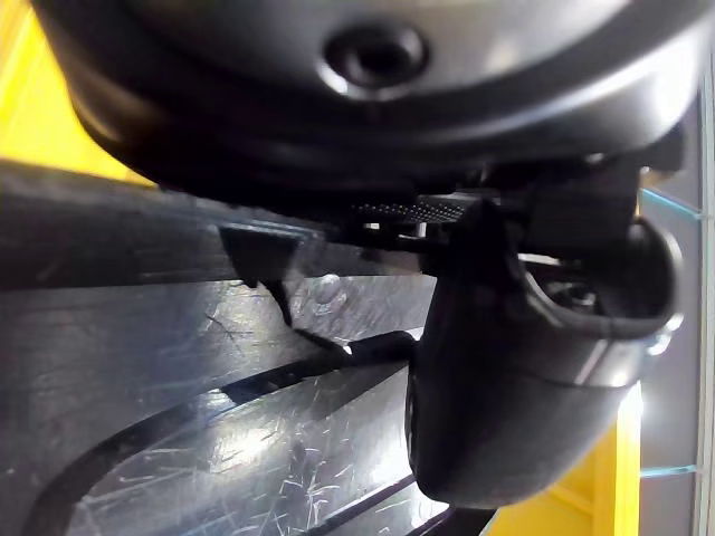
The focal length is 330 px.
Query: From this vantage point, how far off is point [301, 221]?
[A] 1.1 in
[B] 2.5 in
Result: B
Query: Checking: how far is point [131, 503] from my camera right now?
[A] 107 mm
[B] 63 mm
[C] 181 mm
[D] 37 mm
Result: B
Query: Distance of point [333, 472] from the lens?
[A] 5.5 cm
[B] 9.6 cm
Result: B
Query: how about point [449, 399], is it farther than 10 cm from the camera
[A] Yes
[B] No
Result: B
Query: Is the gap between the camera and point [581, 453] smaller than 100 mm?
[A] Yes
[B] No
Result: A
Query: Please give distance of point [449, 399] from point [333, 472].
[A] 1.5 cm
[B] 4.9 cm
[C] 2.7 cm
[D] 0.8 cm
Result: B
